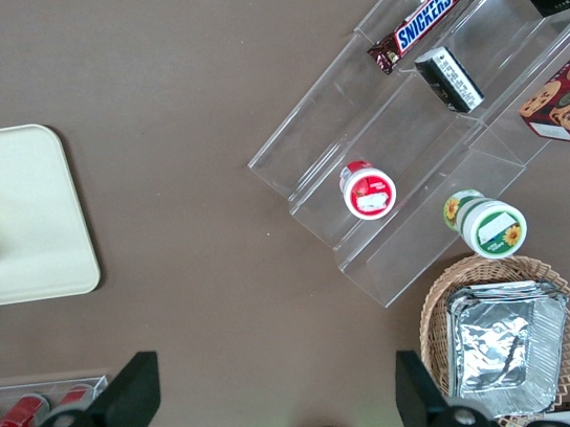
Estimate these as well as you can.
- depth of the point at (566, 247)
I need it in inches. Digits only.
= 24.3
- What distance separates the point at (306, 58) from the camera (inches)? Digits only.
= 21.4
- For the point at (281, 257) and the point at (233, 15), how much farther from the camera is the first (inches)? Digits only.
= 3.8
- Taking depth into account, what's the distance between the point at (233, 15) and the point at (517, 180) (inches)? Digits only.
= 17.7
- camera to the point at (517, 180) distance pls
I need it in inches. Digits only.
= 22.8
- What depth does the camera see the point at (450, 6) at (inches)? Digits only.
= 17.8
